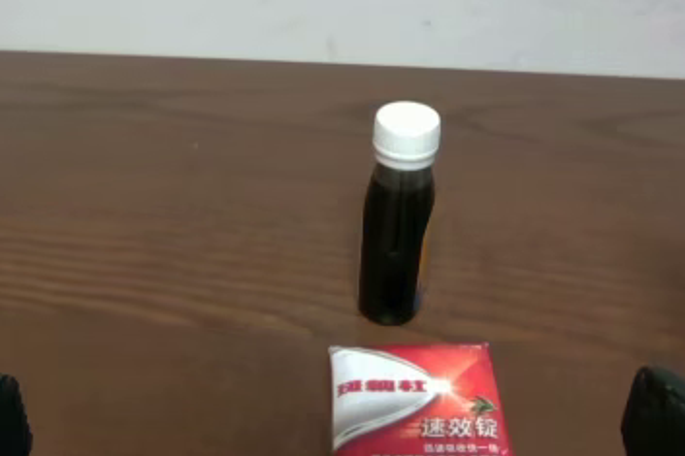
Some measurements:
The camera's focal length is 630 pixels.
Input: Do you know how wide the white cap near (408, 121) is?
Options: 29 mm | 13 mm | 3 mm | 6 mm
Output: 29 mm
